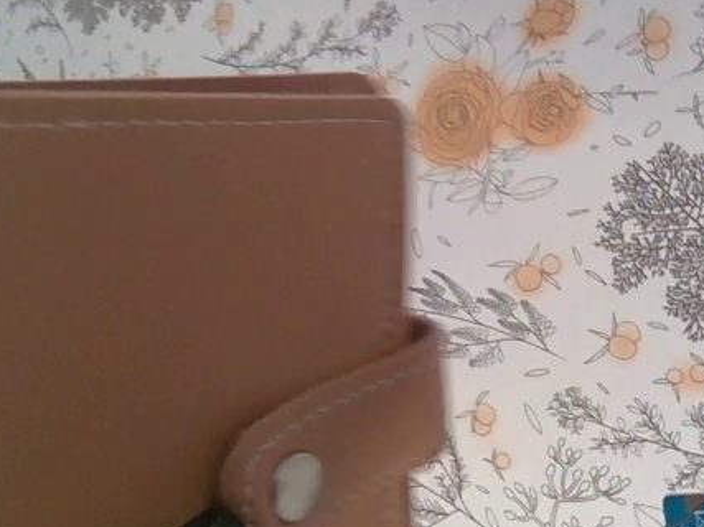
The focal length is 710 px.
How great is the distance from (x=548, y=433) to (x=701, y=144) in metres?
0.13

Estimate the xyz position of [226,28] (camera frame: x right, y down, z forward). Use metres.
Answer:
(-0.062, -0.121, 0.388)

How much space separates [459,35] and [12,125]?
26.1 cm

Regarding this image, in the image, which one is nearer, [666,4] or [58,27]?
[666,4]

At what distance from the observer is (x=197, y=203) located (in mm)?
85

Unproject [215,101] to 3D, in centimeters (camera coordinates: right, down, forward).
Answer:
(-1.5, -1.8, 8.5)

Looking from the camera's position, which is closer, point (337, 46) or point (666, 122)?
point (666, 122)

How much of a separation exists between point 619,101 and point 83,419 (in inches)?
9.38

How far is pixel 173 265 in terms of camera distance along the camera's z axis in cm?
8.5

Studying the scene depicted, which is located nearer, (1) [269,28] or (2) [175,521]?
(2) [175,521]

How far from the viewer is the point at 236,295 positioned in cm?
9.0

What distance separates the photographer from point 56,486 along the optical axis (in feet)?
0.27

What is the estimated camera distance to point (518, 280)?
0.28 meters

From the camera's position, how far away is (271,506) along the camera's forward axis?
0.09 m

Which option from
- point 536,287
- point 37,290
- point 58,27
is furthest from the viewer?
point 58,27

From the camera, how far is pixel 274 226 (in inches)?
3.59

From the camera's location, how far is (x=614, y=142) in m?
0.26

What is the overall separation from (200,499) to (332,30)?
29.3cm

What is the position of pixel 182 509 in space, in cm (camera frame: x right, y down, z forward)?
(-2.0, 3.0, 9.0)

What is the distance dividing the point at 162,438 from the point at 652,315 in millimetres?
213

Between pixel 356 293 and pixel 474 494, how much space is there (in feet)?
0.72

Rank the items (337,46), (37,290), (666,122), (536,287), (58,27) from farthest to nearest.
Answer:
1. (58,27)
2. (337,46)
3. (536,287)
4. (666,122)
5. (37,290)

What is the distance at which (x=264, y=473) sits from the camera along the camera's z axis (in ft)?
0.29
